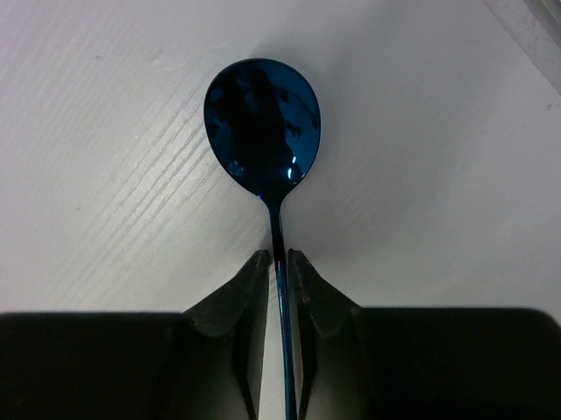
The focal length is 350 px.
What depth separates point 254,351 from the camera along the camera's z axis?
9.2 cm

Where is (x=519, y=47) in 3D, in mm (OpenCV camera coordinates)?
(86, -58, 122)

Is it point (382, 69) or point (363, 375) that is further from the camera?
point (382, 69)

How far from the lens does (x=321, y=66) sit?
0.12 m

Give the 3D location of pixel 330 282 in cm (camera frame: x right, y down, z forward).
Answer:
(2.4, 3.3, 15.5)

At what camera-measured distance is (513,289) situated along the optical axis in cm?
15.6

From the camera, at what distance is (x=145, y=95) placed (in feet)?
0.42

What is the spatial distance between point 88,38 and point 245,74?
5.9cm

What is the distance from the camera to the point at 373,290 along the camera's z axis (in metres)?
0.16

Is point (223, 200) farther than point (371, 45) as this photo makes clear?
Yes

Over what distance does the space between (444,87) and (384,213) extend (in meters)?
0.05

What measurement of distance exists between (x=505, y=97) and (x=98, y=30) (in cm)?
14.9

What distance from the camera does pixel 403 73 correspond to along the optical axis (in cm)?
12.5

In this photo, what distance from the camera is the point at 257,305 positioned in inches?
3.94

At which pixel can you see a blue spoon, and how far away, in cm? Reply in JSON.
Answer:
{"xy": [263, 118], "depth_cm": 11.7}

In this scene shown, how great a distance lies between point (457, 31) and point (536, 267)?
0.11m

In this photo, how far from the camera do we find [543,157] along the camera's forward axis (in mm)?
135

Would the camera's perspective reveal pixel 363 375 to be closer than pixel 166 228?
Yes
